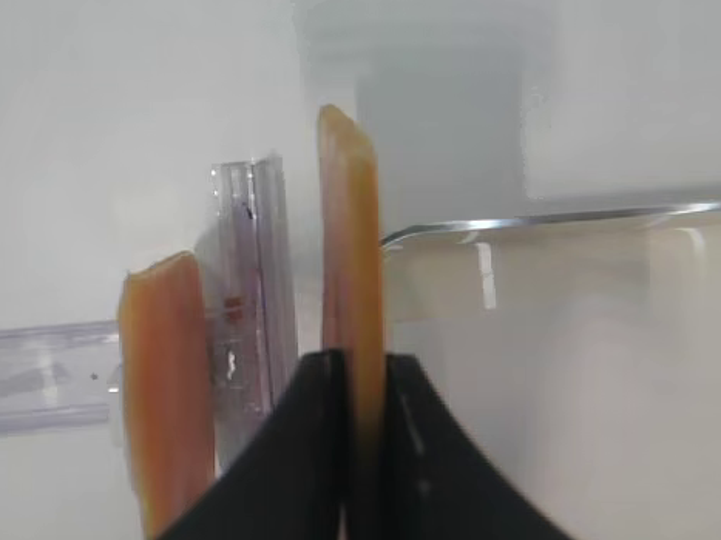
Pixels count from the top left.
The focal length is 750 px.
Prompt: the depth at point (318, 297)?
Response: 0.263 m.

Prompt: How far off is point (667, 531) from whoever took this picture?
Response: 0.289 m.

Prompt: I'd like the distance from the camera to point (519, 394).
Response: 0.278 m.

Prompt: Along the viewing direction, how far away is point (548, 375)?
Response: 0.277 m.

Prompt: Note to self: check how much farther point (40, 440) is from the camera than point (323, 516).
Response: 0.190 m.

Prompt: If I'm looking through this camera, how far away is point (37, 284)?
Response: 0.255 m.

